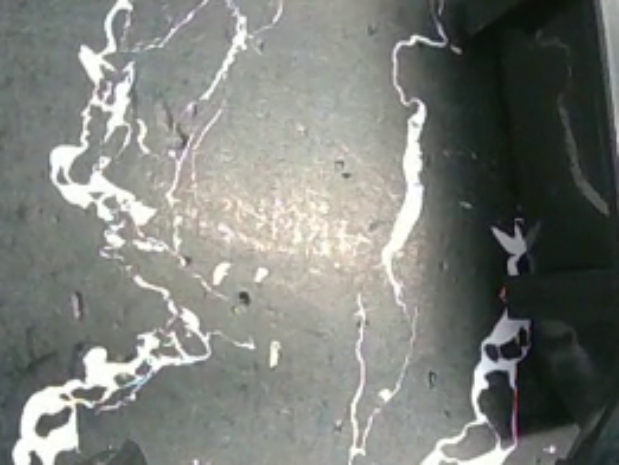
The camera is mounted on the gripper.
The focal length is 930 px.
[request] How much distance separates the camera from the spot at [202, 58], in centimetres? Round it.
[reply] 28 centimetres, roughly.
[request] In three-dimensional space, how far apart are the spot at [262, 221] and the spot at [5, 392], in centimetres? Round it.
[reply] ~9 centimetres
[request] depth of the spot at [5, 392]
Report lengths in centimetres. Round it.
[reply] About 27 centimetres from the camera.
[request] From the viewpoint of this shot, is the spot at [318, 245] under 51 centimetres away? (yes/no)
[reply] Yes
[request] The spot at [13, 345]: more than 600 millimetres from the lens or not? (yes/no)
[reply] No
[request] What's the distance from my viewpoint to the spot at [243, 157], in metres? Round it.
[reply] Roughly 0.28 metres.
